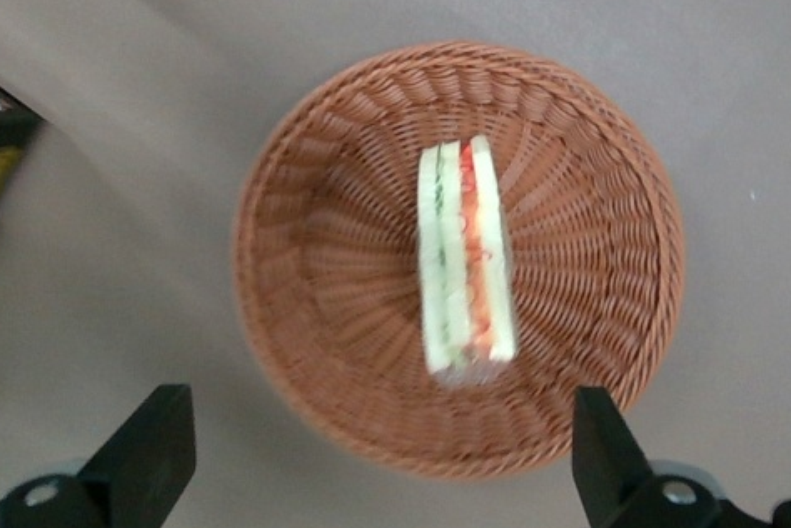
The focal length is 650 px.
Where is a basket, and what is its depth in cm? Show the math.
Position in the image: (326, 219)
Edges: (279, 390), (635, 127)
Apparent size = √((635 − 279)² + (390 − 127)²) = 443 px
Real size ≈ 29.0 cm
Depth = focal length × real size / apparent size = 650 × 29.0 / 443 = 42.6 cm
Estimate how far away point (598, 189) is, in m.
0.445
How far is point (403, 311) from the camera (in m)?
0.468
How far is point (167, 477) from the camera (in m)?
0.133
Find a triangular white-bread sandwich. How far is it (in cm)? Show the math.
Position in the image: (463, 244)
Edges: (455, 143), (473, 383)
Apparent size = √((473 − 455)² + (383 − 143)²) = 241 px
Real size ≈ 15.1 cm
Depth = focal length × real size / apparent size = 650 × 15.1 / 241 = 40.7 cm
